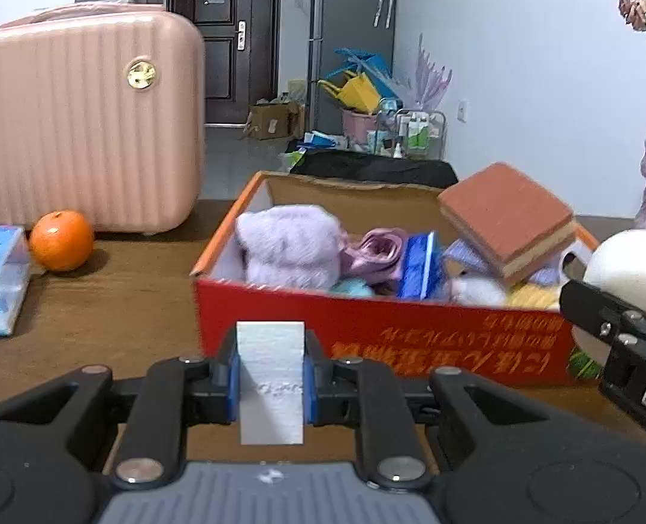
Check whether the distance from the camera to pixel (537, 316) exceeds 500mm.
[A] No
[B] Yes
A

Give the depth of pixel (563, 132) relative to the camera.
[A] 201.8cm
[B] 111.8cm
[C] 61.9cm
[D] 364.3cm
B

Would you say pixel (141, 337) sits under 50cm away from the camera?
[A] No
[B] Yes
B

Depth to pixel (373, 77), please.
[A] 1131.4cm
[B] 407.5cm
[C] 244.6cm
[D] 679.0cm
C

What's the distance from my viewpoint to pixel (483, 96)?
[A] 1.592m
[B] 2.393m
A

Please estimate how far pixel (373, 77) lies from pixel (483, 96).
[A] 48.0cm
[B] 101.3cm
B

